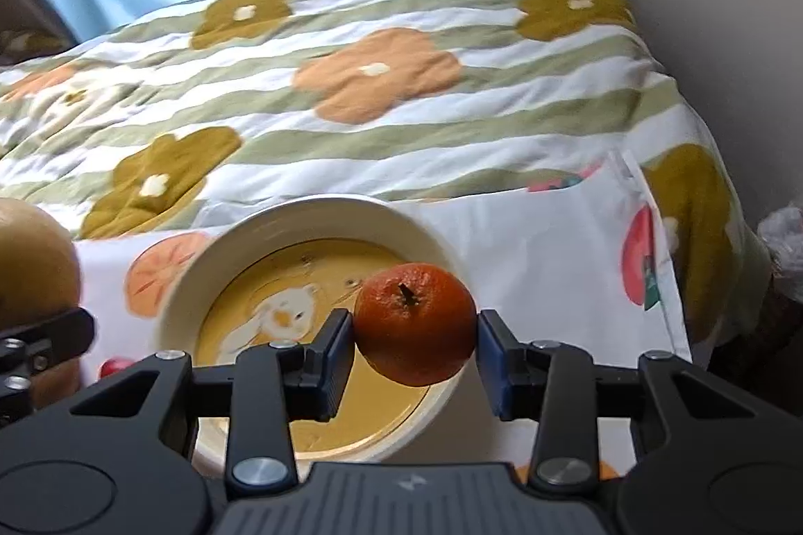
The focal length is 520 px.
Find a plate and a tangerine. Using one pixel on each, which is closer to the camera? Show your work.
Plate: at (292, 223), depth ≈ 36.3 cm
Tangerine: at (416, 324), depth ≈ 13.0 cm
Depths: 13.0 < 36.3
Answer: tangerine
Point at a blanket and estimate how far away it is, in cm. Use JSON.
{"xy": [377, 106], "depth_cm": 80.2}
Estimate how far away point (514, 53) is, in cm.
85.2
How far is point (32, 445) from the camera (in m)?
0.051
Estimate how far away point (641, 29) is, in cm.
111.1
